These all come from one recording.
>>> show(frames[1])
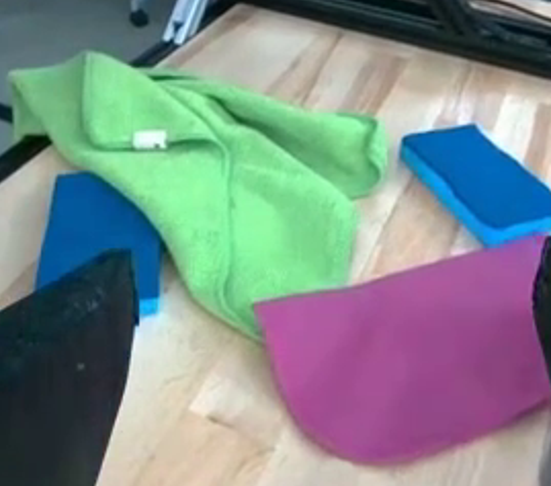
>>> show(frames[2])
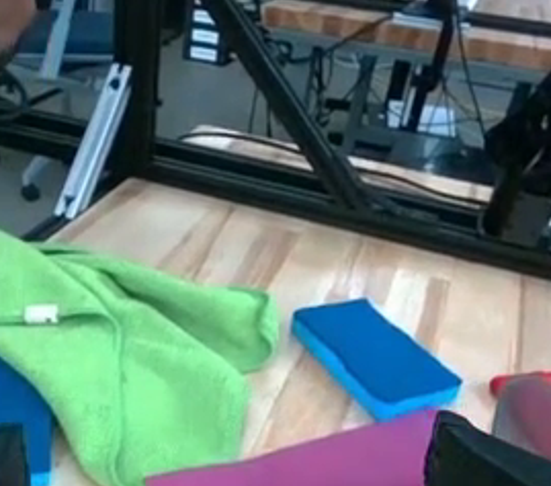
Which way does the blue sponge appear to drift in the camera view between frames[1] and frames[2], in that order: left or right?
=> left
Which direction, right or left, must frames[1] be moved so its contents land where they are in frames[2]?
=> left
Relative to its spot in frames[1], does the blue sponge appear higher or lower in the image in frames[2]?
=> lower
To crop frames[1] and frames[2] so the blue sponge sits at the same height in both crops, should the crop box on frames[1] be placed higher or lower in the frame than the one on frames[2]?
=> higher
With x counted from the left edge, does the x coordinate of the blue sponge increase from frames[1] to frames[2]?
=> no
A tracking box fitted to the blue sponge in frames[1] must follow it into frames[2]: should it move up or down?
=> down
